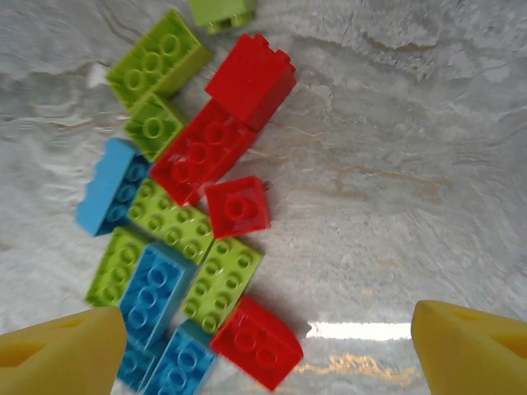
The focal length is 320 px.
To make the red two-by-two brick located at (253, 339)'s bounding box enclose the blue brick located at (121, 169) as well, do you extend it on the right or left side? left
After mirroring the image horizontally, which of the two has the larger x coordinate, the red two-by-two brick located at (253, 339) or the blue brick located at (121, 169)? the blue brick
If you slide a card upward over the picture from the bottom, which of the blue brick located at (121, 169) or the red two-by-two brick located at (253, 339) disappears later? the blue brick
